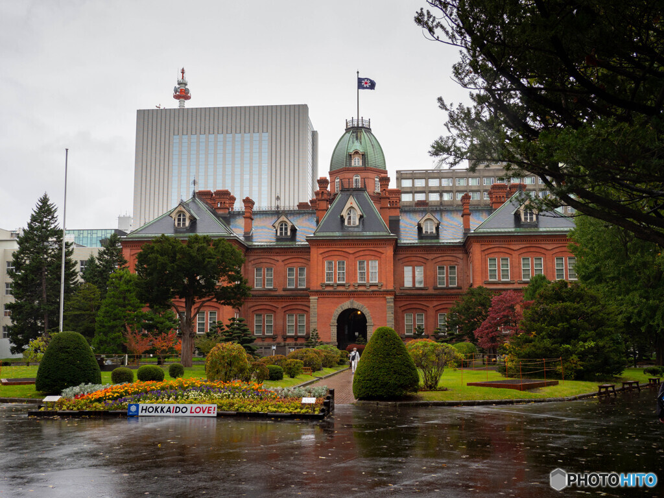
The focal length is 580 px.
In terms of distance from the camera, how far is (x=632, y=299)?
34938 millimetres

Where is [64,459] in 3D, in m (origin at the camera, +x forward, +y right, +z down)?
(10.44, -4.83, 3.80)

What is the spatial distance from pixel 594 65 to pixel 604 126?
51.1 inches

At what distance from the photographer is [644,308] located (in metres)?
34.3

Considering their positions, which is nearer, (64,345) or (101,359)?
(64,345)

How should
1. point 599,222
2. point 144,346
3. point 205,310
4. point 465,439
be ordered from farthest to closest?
point 205,310 → point 144,346 → point 599,222 → point 465,439

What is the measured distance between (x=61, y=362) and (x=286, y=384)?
8809 mm

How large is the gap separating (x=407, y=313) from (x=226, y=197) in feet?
74.3

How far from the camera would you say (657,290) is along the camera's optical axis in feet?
113

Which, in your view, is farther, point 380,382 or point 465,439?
point 380,382

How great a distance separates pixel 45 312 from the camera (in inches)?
2169

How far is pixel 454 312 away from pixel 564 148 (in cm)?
3555

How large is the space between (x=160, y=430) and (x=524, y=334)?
20.8 meters

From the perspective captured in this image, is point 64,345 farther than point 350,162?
No

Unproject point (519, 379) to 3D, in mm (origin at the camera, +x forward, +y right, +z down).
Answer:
(25953, 8397, 5865)

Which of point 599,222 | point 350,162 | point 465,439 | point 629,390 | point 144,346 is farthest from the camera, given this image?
point 350,162

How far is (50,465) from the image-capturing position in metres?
9.95

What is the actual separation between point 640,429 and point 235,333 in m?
27.0

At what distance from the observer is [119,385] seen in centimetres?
1881

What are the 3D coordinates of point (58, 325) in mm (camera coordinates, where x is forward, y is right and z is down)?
(55750, -26417, 7347)

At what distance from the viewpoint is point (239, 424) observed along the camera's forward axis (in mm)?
15055

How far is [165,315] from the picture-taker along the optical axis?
43.7m

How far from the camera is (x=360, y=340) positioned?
163ft
